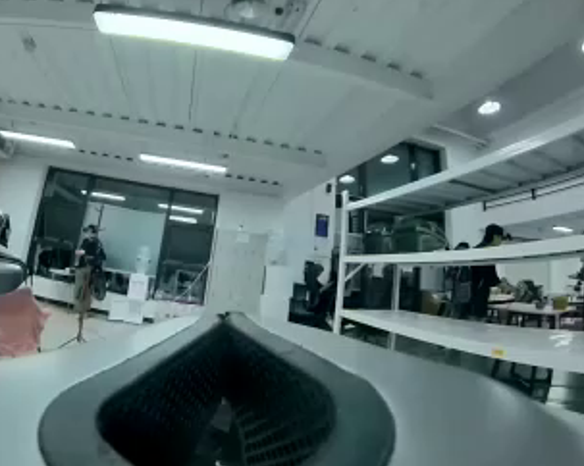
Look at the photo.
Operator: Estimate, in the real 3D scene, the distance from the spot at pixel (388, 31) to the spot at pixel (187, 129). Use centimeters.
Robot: That's roughly 266.9 cm.
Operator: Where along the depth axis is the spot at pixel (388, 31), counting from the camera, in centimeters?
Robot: Around 175.7 cm.
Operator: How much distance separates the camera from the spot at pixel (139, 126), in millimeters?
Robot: 3210 mm from the camera.
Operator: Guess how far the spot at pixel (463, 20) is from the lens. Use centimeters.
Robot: 157.7 cm or so.
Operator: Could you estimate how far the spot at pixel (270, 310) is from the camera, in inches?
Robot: Estimated at 207.1 in.
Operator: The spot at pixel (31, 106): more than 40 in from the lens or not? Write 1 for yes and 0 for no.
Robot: 1
